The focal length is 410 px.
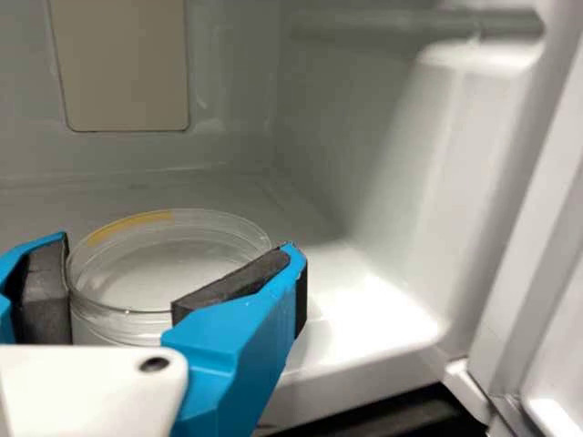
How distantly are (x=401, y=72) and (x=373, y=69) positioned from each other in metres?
0.03

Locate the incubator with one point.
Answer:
(391, 181)

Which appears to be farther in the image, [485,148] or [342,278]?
[342,278]

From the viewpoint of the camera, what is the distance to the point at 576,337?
150mm

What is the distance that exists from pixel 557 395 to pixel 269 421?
0.12 meters

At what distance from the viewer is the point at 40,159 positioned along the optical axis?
0.36 metres

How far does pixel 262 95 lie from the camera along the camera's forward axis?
1.317 ft

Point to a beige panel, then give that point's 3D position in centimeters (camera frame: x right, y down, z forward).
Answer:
(117, 65), at (-14.6, -12.9, 35.3)

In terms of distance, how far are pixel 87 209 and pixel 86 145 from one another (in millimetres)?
78

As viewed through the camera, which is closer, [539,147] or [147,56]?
[539,147]

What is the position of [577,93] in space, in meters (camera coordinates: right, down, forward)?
(0.099, -0.042, 0.140)

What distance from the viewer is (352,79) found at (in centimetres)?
27.7

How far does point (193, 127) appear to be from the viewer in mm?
395

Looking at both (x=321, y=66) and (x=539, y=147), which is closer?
(x=539, y=147)

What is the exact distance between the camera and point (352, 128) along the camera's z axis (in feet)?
0.92

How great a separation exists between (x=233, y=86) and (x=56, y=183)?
184 millimetres

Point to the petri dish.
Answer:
(156,278)

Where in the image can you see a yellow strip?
[137,221]

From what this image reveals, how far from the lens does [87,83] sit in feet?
1.16

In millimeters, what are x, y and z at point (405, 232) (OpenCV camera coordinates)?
(66, 10, 231)

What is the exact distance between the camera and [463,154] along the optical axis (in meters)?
0.19
